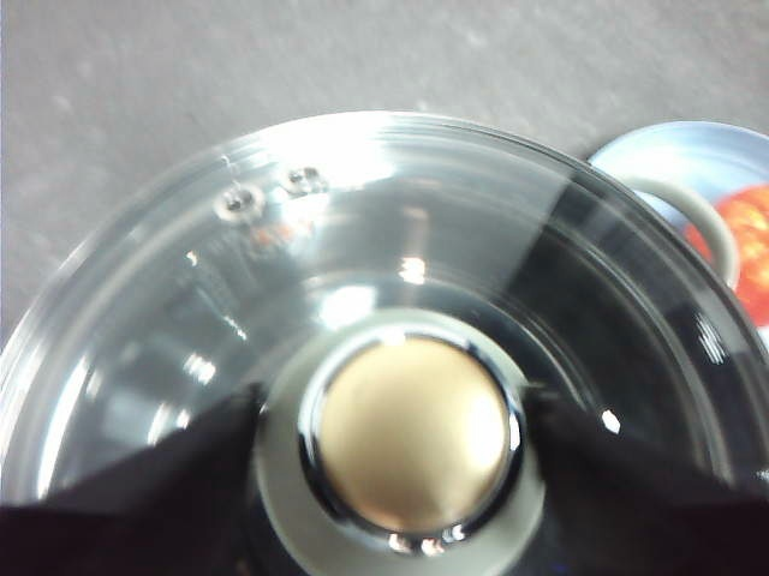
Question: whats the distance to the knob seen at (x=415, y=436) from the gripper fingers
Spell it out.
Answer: twenty-four millimetres

